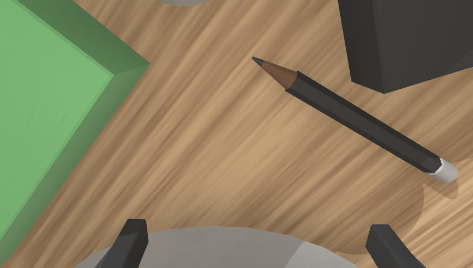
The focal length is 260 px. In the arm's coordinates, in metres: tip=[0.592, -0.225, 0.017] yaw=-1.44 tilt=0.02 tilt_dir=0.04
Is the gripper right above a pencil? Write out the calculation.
Pencil: pixel (360, 121)
Where the gripper would land: (251, 173)
Offset right in the image ~ 0.046 m
Offset up in the image ~ 0.032 m
Image right, in the arm's axes = (cos(yaw), sin(yaw)) = (cos(-1.44), sin(-1.44)) = (0.130, -0.991)
Image up, in the arm's axes = (-sin(yaw), cos(yaw)) = (0.991, 0.130)
Move = offset right * image right + offset up * image up = 0.046 * (0.130, -0.991) + 0.032 * (0.991, 0.130) = (0.038, -0.041) m
New position = tip + move = (0.592, -0.225) + (0.038, -0.041) = (0.630, -0.266) m
Distance to move = sqrt(0.038**2 + (-0.041)**2) = 0.056 m
Lined up (within 0.02 m)? 0.056 >= 0.02, so no
